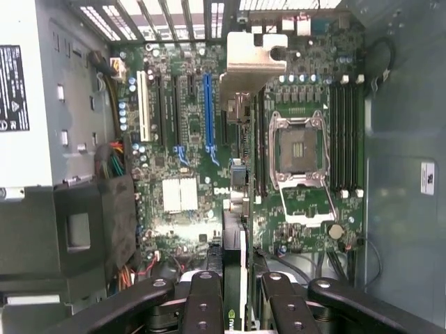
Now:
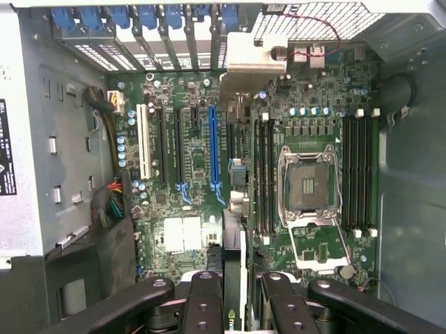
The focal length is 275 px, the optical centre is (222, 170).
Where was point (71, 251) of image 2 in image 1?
[77, 187]
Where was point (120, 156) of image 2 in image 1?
[121, 120]
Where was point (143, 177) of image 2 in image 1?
[143, 139]
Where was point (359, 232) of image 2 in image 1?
[346, 192]
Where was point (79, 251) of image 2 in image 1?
[83, 188]
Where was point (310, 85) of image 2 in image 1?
[298, 54]
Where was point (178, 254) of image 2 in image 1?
[175, 213]
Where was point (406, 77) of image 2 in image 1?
[386, 41]
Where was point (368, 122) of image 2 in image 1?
[353, 89]
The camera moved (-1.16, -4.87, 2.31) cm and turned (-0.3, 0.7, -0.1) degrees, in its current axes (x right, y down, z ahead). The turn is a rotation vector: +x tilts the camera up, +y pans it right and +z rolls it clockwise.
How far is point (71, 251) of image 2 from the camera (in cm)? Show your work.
Same point in image 1: (77, 187)
Lens distortion: small
With the camera's turn undone = (77, 187) rotated by (0.3, -0.7, 0.1) degrees = (73, 185)
Disparity in y = 185 − 251 = -66 px
Pixels from centre = 185 − 170 = 15 px
Depth = (focal length × move down − pixels from centre × move ahead) / disparity = (275 × (-4.87) − 15 × 2.31) / (-66) = (-1339.25 − 34.65) / (-66) = -1373.9 / (-66) = 20.8 cm
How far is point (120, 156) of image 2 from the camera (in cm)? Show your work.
Same point in image 1: (121, 120)
Lens distortion: small
With the camera's turn undone = (121, 120) rotated by (0.3, -0.7, 0.1) degrees = (117, 118)
Disparity in y = 118 − 156 = -38 px
Pixels from centre = 118 − 170 = -52 px
Depth = (focal length × move down − pixels from centre × move ahead) / disparity = (275 × (-4.87) − (-52) × 2.31) / (-38) = (-1339.25 − (-120.12)) / (-38) = -1219.13 / (-38) = 32.1 cm
